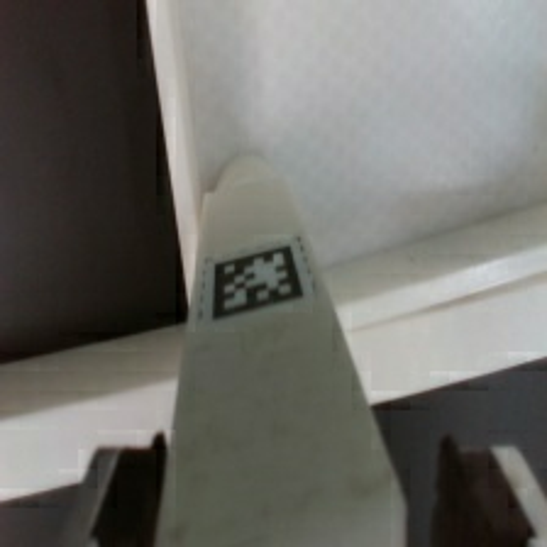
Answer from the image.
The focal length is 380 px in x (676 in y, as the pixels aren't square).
Question: what depth is the surface at x=211, y=98 at
Answer: 158 millimeters

Question: Checking: how far is the surface at x=211, y=98 from the surface at x=94, y=147?
Answer: 49 millimeters

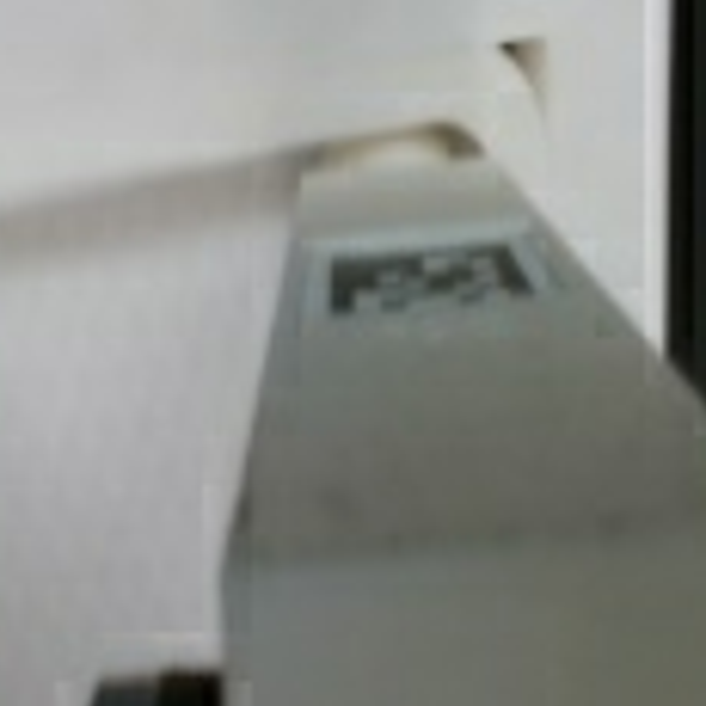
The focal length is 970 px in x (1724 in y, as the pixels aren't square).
Question: what depth is the surface at x=340, y=82 at
Answer: 153 millimeters

Question: Checking: how far is the surface at x=641, y=561 from the surface at x=199, y=641?
Answer: 149 millimeters

